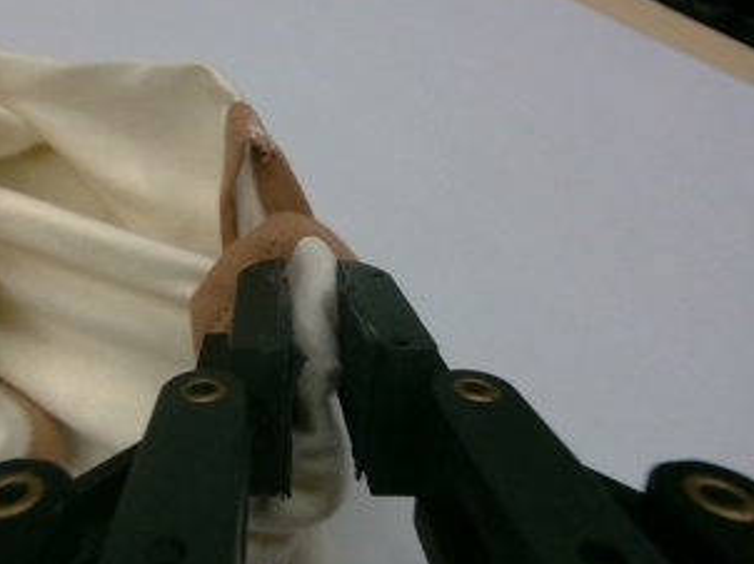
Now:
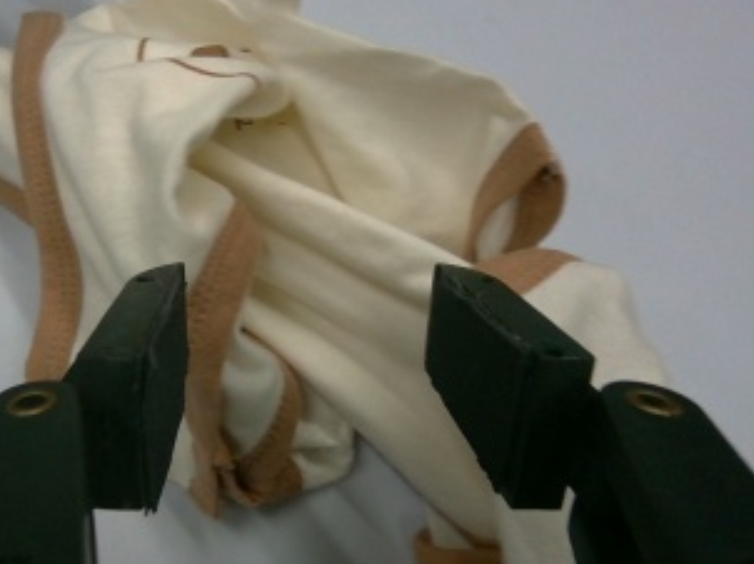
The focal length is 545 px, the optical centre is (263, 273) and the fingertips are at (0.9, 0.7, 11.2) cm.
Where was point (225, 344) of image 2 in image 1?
out of view
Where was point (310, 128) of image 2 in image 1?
[72, 165]
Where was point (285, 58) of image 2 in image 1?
[16, 94]
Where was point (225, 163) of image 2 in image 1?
out of view
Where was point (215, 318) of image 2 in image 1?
out of view
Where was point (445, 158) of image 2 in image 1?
[202, 167]
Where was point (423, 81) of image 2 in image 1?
[136, 88]
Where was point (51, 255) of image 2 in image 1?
out of view
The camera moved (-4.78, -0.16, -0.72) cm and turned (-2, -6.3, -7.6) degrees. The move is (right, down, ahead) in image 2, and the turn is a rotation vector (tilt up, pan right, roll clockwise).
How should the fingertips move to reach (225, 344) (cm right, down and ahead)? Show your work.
In image 1: out of view, so can't triangulate
Depth ≈ 11.6 cm
Right of the camera = (x - centre x) · depth / focal length = (225 - 263) · 11.6 / 545 = -0.8 cm
Down from the camera = (y - centre y) · depth / focal length = (344 - 273) · 11.6 / 545 = 1.5 cm
Offset = (right, down, depth) - fingertips = (-0.8, 1.5, 11.6) - (0.9, 0.7, 11.2) = (-1.7, 0.8, 0.4) cm
Between the fingers? yes
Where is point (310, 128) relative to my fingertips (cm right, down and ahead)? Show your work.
In image 1: (72, 165)
Lens distortion: small
With the camera's turn undone = (72, 165) rotated by (2, 6.3, 7.6) degrees = (152, 129)
Disparity in x = 152 - 310 = -158 px
Pixels from centre = 152 - 263 = -111 px
Depth = (focal length · move right - pixels from centre · move ahead) / disparity = (545 · (-4.78) - (-111) · (-0.72)) / (-158) = (-2605.1 - 79.92) / (-158) = -2685.02 / (-158) = 17.0 cm
Right of the camera = (x - centre x) · depth / focal length = (310 - 263) · 17.0 / 545 = 1.5 cm
Down from the camera = (y - centre y) · depth / focal length = (128 - 273) · 17.0 / 545 = -4.5 cm
Offset = (right, down, depth) - fingertips = (1.5, -4.5, 17.0) - (0.9, 0.7, 11.2) = (0.6, -5.2, 5.8) cm
Between the fingers? no
